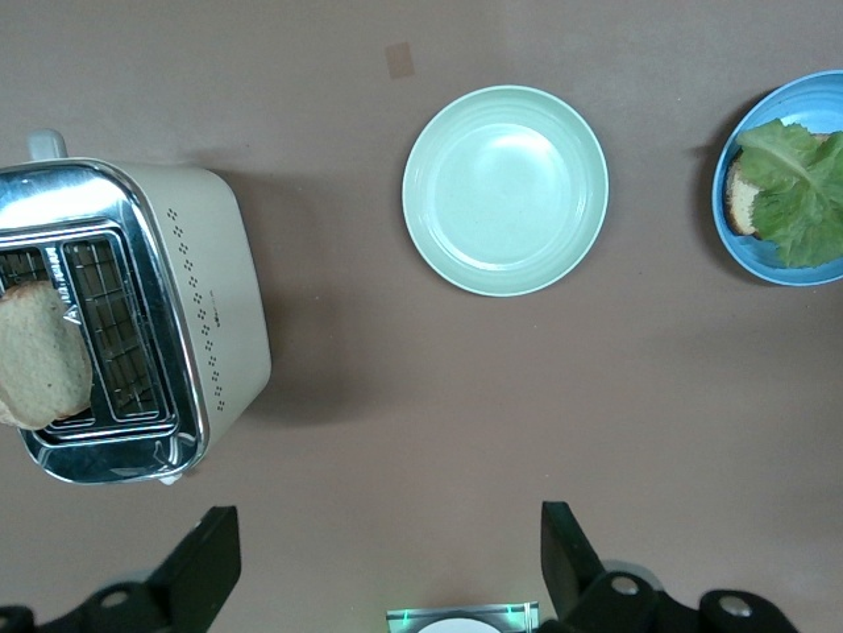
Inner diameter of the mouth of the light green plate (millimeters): 185 millimetres
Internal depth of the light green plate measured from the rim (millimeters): 14 millimetres
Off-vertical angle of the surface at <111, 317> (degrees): 26 deg
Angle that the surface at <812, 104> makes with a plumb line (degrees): 76 deg
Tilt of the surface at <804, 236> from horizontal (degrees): 17 deg
